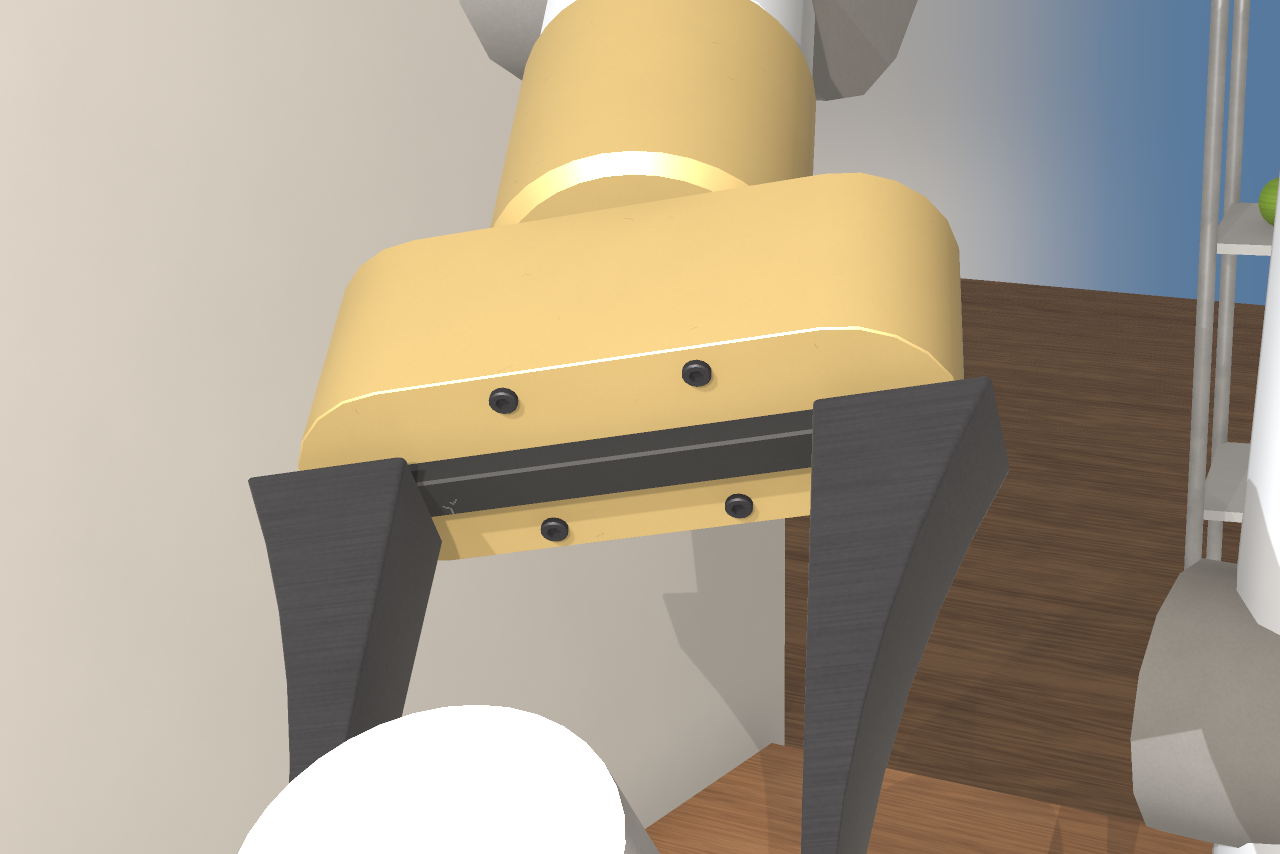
point (1137, 787) observed depth:
59.1 centimetres.
measured depth of point (622, 770):
88.2 centimetres.
which nearer point (247, 533) vs point (888, 342):
Point (888, 342).
measured depth of point (278, 689):
69.6 centimetres.
point (277, 111) observed depth:
66.4 centimetres.
depth to point (338, 845):
26.8 centimetres.
real distance point (888, 342) to point (277, 111):
34.5 centimetres.
